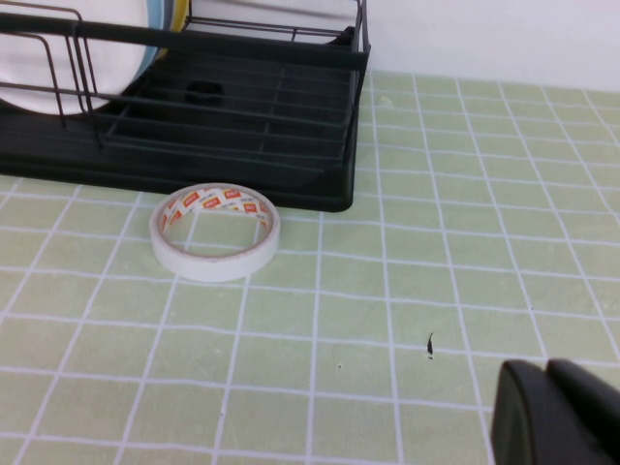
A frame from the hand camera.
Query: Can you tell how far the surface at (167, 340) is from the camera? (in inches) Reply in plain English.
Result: Estimated at 14 inches.
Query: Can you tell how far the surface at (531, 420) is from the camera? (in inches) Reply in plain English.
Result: Estimated at 4 inches.
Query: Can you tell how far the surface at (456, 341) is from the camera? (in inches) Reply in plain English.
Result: Estimated at 15 inches.
